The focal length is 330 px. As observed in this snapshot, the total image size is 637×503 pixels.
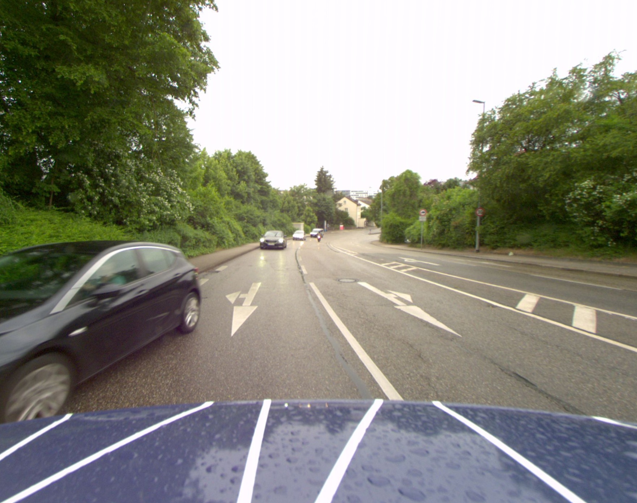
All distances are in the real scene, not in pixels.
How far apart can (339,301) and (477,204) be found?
19.9 meters

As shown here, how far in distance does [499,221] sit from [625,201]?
9.24 metres

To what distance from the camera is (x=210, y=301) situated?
7.62 meters

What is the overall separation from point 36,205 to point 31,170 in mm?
1754

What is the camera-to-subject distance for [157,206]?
13331mm

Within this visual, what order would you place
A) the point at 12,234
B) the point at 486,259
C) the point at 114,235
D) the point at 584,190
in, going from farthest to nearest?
1. the point at 486,259
2. the point at 584,190
3. the point at 114,235
4. the point at 12,234

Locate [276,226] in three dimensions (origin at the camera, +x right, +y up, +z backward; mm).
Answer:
(-7428, 4088, -53796)

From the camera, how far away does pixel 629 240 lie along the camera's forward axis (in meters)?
16.9

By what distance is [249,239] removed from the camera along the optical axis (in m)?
33.6

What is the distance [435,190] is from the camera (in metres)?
56.7

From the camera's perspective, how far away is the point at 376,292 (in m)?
9.24

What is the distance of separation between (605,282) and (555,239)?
24.1ft

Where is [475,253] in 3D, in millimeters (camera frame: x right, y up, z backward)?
(10682, -60, -25384)

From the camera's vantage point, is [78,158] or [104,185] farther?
[104,185]

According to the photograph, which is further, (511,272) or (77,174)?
(511,272)

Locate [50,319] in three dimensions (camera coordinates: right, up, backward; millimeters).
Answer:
(-2300, -592, -2528)

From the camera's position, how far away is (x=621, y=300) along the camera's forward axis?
9.32m

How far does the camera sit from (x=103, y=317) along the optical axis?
2.87 metres

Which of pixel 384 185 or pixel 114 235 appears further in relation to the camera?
pixel 384 185

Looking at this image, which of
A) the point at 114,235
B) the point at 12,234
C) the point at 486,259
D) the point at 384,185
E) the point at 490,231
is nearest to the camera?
the point at 12,234

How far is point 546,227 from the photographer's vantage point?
2035cm

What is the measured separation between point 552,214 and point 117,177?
20549mm

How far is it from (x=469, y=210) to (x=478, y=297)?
58.1 ft
